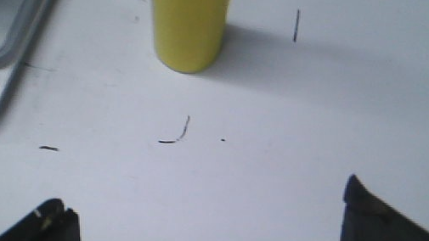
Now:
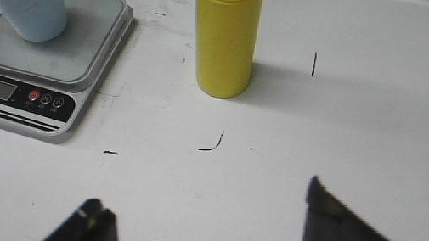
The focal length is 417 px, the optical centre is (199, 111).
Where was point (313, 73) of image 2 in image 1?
[295, 38]
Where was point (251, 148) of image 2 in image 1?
[222, 139]
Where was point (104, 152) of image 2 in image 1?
[41, 147]
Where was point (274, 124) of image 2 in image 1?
[250, 105]
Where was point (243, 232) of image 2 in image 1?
out of view
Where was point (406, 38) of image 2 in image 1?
out of view
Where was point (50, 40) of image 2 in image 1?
out of view
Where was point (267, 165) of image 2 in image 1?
[241, 158]
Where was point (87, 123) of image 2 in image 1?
[15, 108]
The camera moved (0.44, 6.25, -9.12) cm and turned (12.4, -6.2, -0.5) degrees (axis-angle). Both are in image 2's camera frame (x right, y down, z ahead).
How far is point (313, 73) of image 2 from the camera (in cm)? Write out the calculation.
Same point in image 1: (295, 38)
Lens distortion: small
Corrected for the turn = (295, 38) rotated by (-12.4, 6.2, 0.5) degrees = (343, 129)
Parallax in y = 129 - 73 = 56 px
Pixels from centre = 129 - 111 = 18 px
Depth = (focal length × move down - pixels from centre × move ahead) / parallax = (417 × 6.25 - 18 × (-9.12)) / 56 = (2606.25 - (-164.16)) / 56 = 2770.41 / 56 = 49.5 cm
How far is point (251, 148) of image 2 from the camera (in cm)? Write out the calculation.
Same point in image 1: (222, 139)
Lens distortion: small
Corrected for the turn = (222, 139) rotated by (-12.4, 6.2, 0.5) degrees = (269, 234)
Parallax in y = 234 - 148 = 86 px
Pixels from centre = 234 - 111 = 123 px
Depth = (focal length × move down - pixels from centre × move ahead) / parallax = (417 × 6.25 - 123 × (-9.12)) / 86 = (2606.25 - (-1121.76)) / 86 = 3728.01 / 86 = 43.3 cm
